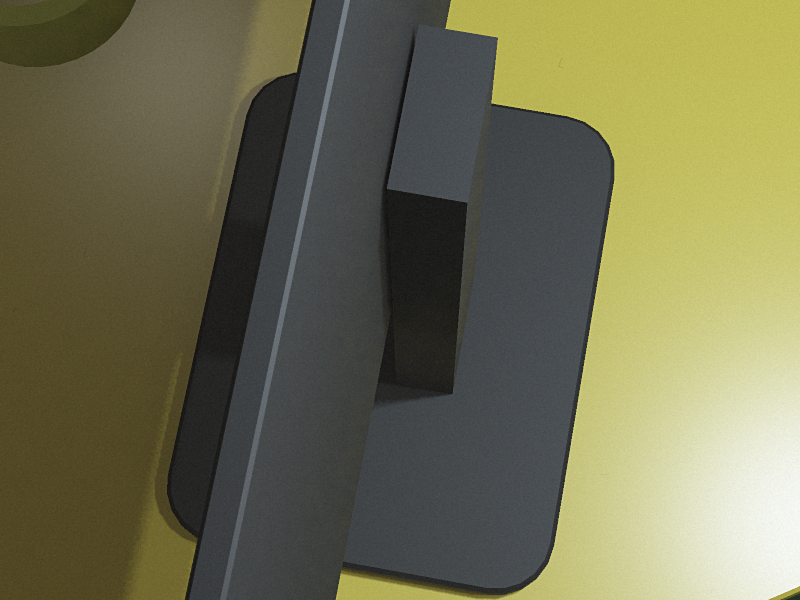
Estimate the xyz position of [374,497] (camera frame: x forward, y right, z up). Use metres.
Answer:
(0.846, -0.011, -0.085)

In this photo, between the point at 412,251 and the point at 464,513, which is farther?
the point at 464,513

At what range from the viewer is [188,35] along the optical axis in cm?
91.4

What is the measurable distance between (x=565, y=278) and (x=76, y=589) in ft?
0.831

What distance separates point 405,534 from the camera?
841 mm

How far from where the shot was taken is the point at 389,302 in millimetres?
733

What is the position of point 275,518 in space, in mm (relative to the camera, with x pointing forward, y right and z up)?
(452, -29, -50)

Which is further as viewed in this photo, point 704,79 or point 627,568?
point 704,79

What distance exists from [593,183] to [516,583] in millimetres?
183

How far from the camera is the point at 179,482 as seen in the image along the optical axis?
848 mm

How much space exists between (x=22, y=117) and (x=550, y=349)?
0.266 meters

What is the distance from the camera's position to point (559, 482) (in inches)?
33.34

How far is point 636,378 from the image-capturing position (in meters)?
0.869

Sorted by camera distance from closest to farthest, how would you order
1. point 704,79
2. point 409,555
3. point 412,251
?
point 412,251
point 409,555
point 704,79

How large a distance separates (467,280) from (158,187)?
0.192 m

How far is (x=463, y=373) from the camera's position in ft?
2.821

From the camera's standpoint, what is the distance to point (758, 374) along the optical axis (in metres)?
0.869

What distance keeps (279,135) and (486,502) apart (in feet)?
0.629

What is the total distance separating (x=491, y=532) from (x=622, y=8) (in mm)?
256

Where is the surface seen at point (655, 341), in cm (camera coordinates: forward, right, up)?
(87.3, 11.4, -1.8)

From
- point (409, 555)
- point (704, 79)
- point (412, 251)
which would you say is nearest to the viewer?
point (412, 251)

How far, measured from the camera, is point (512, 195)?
2.891ft
